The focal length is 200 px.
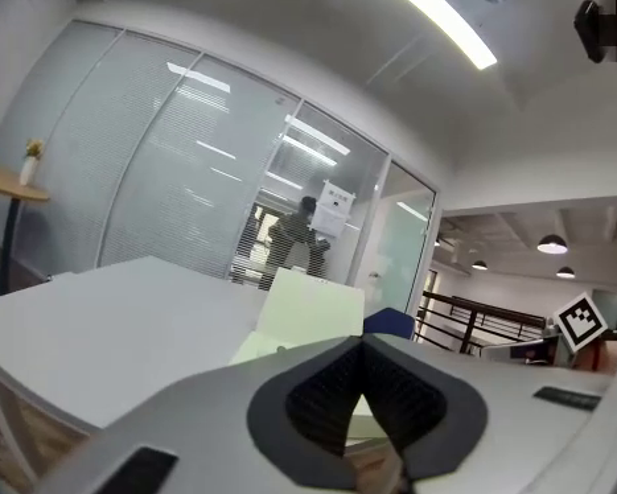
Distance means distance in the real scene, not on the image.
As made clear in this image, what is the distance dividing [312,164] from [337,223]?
23.50 inches

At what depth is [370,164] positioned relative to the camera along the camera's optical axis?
1925mm

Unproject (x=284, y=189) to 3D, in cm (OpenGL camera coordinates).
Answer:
(-21.0, 48.7, -168.2)

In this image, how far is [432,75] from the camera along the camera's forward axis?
167.5 cm

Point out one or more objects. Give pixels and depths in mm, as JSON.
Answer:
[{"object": "box", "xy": [307, 308], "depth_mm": 613}]

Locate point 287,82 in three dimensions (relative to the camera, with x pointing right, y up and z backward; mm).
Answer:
(-271, 1564, -1607)

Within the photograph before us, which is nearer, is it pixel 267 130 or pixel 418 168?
pixel 267 130

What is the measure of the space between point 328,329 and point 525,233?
606.2 centimetres

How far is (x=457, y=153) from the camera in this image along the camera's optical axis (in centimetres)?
238.8

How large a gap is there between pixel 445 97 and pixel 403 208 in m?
1.793

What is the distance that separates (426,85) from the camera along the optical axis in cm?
189.3

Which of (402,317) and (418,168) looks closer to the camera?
(402,317)

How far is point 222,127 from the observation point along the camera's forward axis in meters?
1.483

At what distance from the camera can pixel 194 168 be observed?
57.28 inches

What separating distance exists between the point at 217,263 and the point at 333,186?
1.201m

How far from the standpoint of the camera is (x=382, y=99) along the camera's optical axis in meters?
1.937

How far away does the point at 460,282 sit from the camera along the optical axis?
15.789 ft

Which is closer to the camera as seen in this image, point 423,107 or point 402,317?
point 402,317
